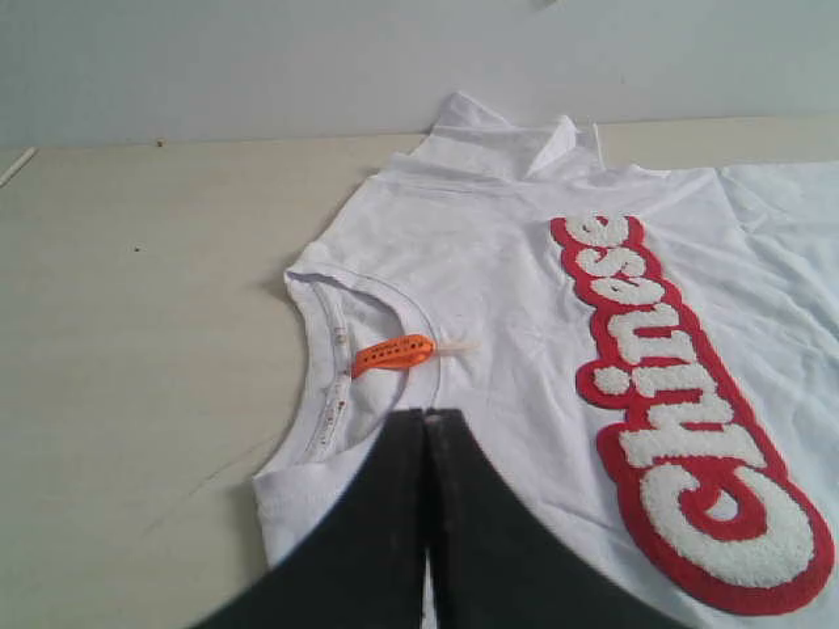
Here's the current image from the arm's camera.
If objects are stored in an array ordered by image column, with index 0 at the left, which gets index 0: the red logo at x=712, y=507 or the orange neck tag at x=397, y=354? The orange neck tag.
After mirroring the image horizontally, which of the two has the smaller x coordinate, the orange neck tag at x=397, y=354 or the red logo at x=712, y=507? The red logo.
